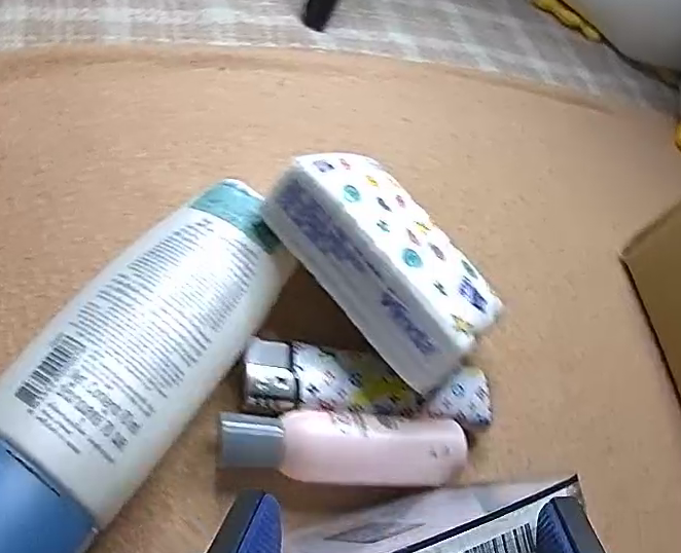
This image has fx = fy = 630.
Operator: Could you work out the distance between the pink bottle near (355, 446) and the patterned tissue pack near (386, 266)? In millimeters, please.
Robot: 50mm
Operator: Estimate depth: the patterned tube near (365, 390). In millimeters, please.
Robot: 188mm
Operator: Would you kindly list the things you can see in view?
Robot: I can see a large white bottle with a blue end, a patterned white pack, a patterned tube-like item, a small pink bottle, a package with a barcode, and part of a brown box-like object.
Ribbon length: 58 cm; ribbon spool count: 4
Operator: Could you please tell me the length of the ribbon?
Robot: 58 cm
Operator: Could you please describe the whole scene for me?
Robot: Several small packaged items are grouped together on a brown surface, with the tips of a gripper visible at the bottom edge. A checked cloth or floor covering can be seen in the background. Part of a brown box-like object is at the right edge.
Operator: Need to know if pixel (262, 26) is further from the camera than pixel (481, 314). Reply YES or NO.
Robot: YES
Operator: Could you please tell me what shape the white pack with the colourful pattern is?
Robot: It is a rectangular block with slightly rounded edges.
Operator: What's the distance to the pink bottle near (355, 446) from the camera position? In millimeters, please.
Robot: 169mm
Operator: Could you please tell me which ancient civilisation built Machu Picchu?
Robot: The Inca civilisation
